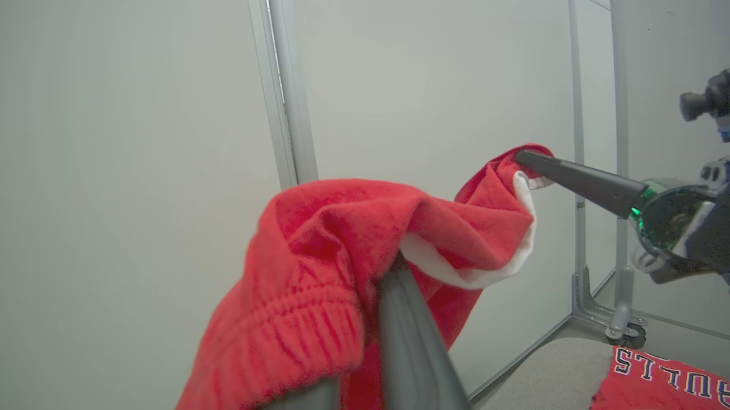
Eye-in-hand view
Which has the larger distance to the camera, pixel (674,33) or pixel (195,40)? pixel (674,33)
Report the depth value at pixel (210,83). 40.4 centimetres
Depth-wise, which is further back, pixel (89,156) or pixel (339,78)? pixel (339,78)
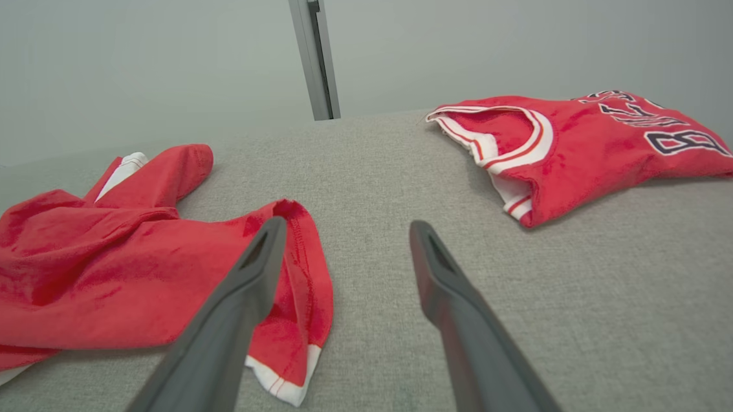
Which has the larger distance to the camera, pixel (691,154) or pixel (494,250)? pixel (691,154)
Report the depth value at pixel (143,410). 4.9 centimetres
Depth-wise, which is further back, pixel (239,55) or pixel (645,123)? pixel (239,55)
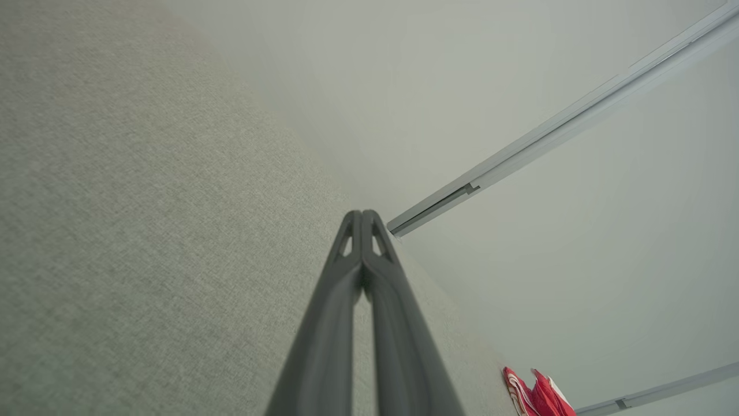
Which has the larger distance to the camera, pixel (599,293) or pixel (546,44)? pixel (599,293)
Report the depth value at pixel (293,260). 25.9 centimetres
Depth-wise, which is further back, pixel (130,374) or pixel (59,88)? pixel (59,88)
